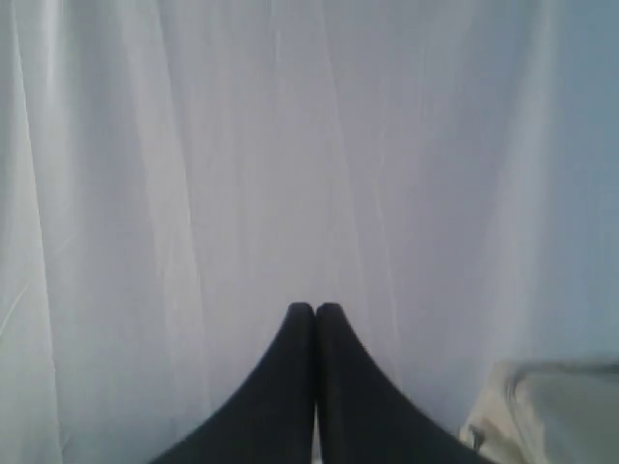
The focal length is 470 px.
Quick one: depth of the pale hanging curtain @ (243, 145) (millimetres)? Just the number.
654
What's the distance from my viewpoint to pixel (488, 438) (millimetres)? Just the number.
426
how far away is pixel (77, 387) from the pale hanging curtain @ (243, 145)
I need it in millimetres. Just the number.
464
